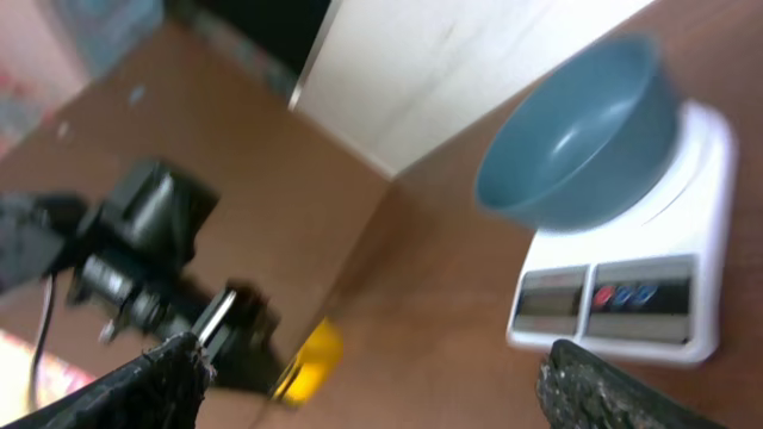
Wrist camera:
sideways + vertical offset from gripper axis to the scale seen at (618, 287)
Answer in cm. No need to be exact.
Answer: 16 centimeters to the right; 9 centimeters down
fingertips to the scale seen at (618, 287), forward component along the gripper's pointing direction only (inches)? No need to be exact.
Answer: 6 inches
